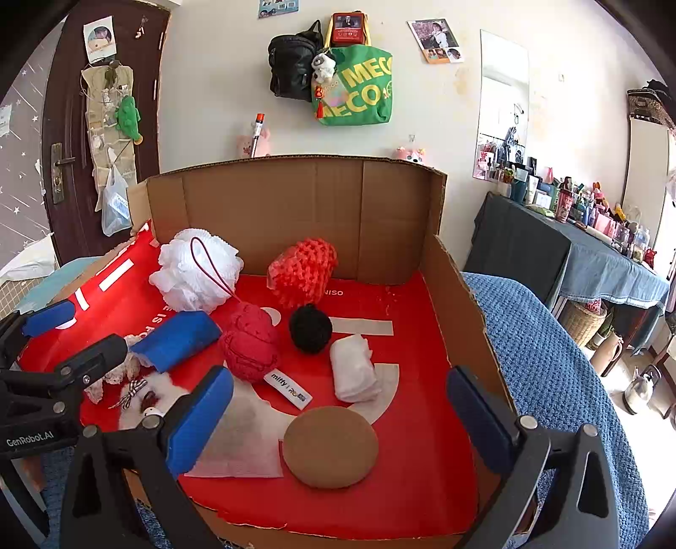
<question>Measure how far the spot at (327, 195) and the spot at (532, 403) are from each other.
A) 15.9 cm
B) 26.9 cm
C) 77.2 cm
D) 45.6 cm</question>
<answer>B</answer>
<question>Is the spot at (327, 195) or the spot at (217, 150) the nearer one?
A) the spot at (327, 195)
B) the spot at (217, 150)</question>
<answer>A</answer>
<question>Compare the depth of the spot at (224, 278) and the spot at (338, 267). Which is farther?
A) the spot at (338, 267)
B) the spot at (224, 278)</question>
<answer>A</answer>
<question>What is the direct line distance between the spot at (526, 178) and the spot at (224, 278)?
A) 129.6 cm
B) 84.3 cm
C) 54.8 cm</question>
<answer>A</answer>
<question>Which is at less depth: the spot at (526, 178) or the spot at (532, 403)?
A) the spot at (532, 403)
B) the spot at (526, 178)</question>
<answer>A</answer>
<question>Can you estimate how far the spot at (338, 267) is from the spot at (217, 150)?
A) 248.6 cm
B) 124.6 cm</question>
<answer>B</answer>
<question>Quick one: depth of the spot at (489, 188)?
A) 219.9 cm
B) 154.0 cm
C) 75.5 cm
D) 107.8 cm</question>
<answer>D</answer>
